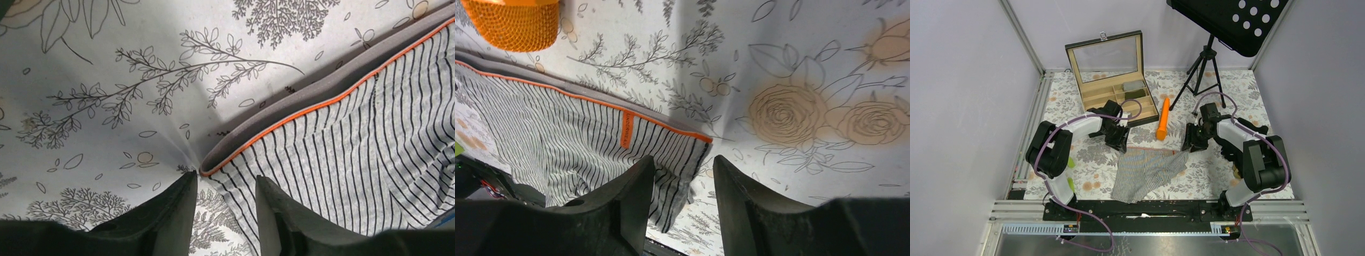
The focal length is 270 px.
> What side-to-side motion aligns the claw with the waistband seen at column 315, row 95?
right: 4.8 cm
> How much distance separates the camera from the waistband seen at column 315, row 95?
about 14.6 cm
